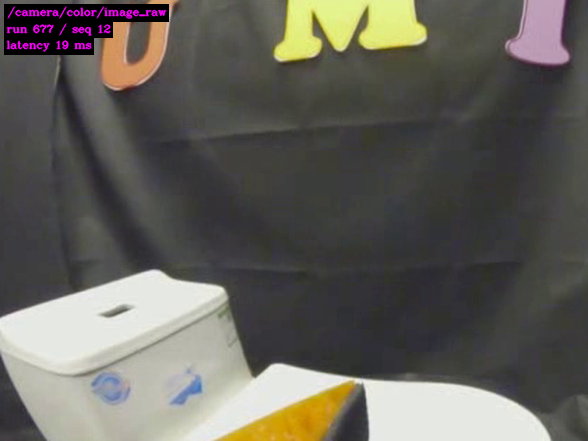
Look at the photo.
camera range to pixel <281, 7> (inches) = 43.3
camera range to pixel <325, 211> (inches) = 45.5
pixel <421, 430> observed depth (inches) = 19.2
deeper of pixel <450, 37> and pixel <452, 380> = pixel <452, 380>
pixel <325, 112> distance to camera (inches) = 42.9
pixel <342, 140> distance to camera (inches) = 43.2
